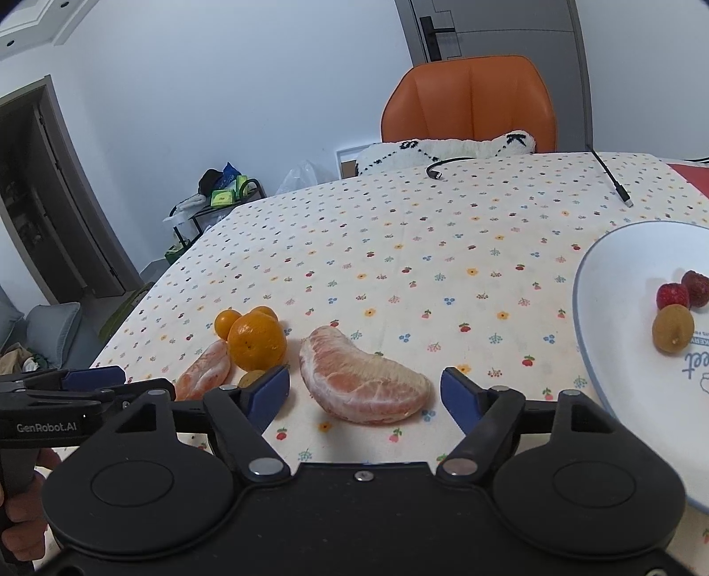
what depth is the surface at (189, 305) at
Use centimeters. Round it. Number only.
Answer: 31
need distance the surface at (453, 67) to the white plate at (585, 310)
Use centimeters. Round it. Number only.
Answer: 88
